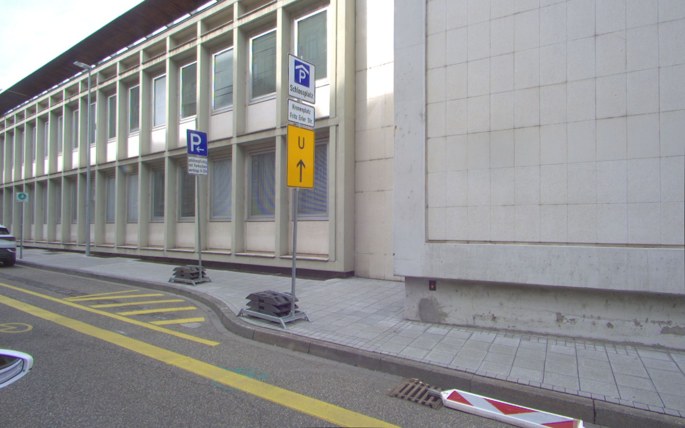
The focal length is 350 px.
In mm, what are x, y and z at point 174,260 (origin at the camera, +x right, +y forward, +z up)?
(-6482, 13507, -1471)

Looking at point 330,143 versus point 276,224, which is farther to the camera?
point 276,224

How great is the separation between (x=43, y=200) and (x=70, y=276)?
14156 mm

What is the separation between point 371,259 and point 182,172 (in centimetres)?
875

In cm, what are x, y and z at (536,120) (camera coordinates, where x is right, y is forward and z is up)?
(258, 467, 128)

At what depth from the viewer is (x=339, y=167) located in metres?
9.23

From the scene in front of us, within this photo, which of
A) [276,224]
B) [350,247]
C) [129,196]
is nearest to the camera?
[350,247]

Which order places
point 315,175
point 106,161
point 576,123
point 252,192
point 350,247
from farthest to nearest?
point 106,161
point 252,192
point 350,247
point 315,175
point 576,123

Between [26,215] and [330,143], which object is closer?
[330,143]

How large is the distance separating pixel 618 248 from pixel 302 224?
7.60m

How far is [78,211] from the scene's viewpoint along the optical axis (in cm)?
1919

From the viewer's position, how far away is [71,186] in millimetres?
19040

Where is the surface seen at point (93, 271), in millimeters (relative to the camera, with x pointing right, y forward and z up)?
(-7851, 11025, -1542)

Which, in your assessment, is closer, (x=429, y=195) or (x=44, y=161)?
(x=429, y=195)

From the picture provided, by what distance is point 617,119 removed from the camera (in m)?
4.24

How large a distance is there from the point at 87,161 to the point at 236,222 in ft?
39.5

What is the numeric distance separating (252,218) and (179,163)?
4617mm

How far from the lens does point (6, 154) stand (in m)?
25.4

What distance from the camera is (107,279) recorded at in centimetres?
1037

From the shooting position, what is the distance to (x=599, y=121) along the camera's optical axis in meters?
4.32

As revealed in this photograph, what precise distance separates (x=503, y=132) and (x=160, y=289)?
8.46m

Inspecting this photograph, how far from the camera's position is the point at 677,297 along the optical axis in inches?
159

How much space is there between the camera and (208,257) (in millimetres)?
12102
